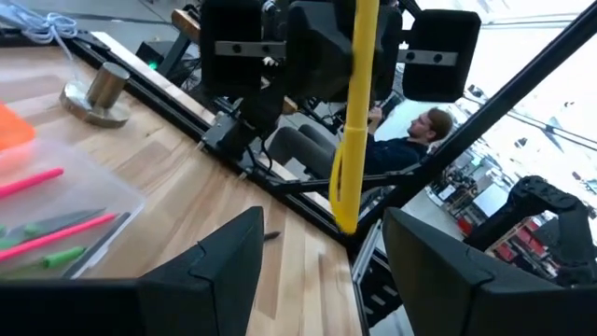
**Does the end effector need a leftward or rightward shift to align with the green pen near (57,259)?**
left

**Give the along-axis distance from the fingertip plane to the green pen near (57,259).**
13.2 centimeters

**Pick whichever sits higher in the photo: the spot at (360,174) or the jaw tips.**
the spot at (360,174)

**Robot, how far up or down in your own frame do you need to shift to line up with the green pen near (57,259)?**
down: 11.5 centimeters

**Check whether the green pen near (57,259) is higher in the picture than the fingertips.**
no

